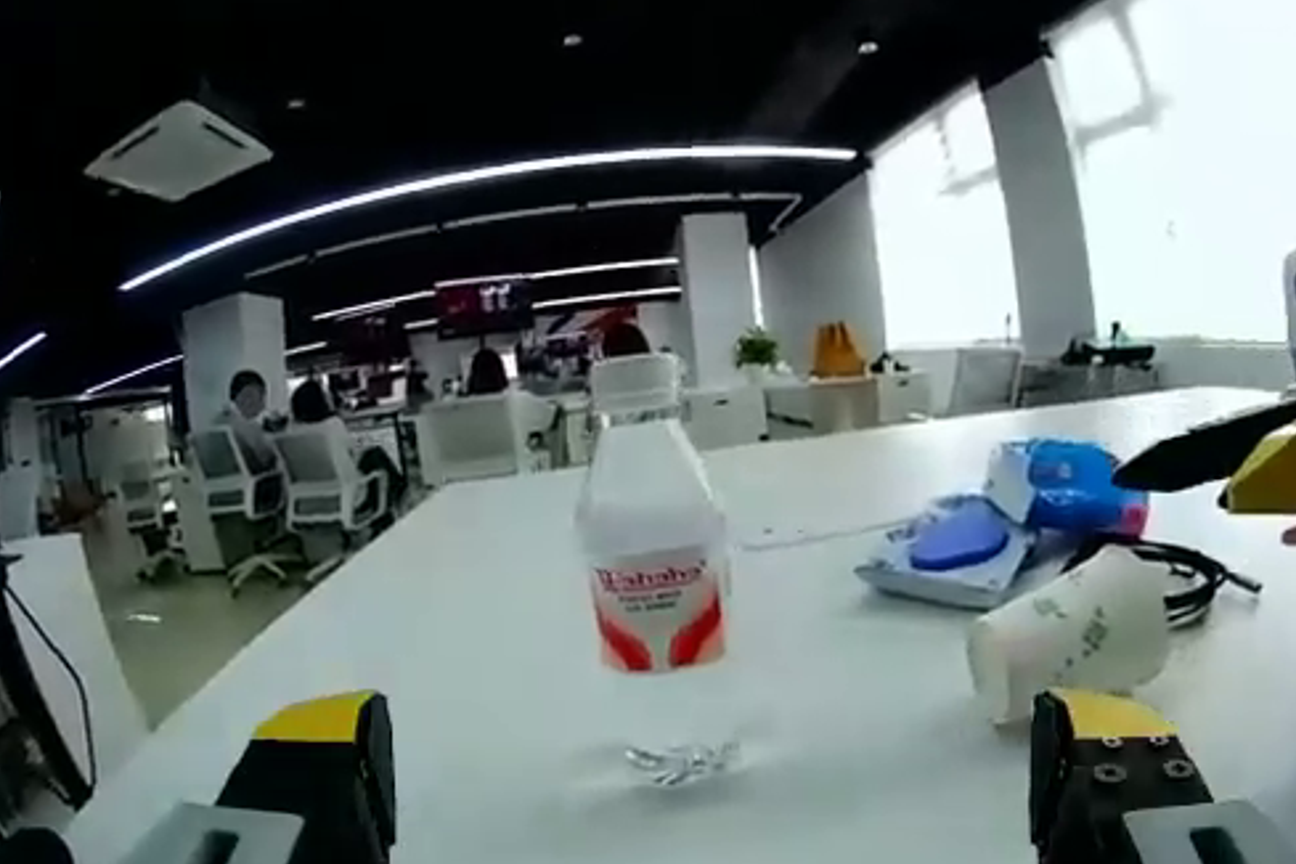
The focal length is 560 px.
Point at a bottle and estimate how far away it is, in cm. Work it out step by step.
Position in the image: (648, 520)
Edge pixels: (590, 582), (726, 558)
Span in pixels = √((726 − 590)² + (582 − 558)²) = 138 px
Physical span ≈ 4.9 cm
Depth = focal length × physical span ÷ span in pixels = 560 × 4.9 ÷ 138 = 19.9 cm
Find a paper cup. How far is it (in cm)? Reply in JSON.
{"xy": [1090, 629], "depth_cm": 19.7}
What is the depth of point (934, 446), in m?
0.92
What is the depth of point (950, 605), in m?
0.35
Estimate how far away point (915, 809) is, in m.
0.18
